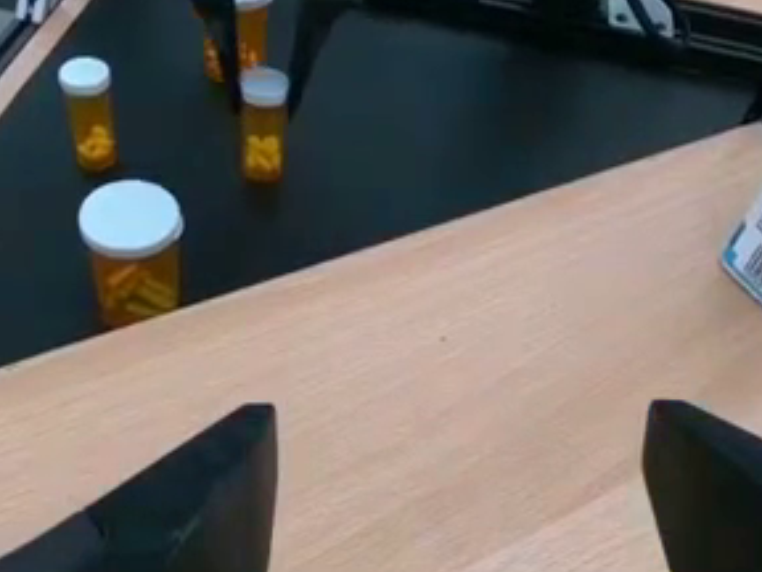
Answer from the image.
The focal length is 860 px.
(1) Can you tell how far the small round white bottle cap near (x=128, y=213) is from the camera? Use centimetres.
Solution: Approx. 39.2 centimetres
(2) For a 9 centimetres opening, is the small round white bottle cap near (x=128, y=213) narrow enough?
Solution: Yep
